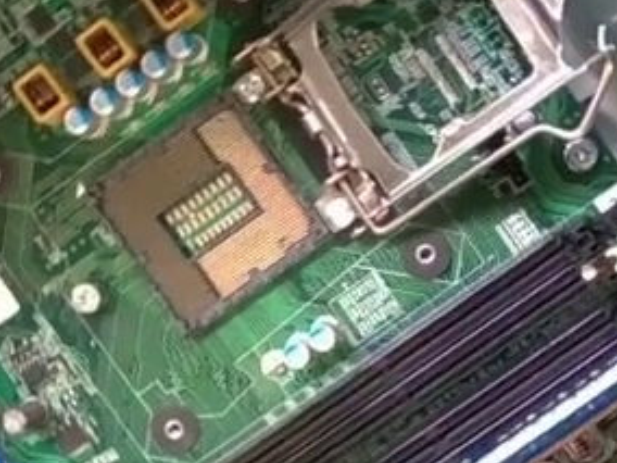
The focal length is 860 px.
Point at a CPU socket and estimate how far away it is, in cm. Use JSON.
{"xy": [220, 203], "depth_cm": 20.5}
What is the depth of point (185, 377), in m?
0.209
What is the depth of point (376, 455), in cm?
20.5
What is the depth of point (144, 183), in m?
0.202
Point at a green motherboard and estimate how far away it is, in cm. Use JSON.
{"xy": [55, 377], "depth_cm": 20.9}
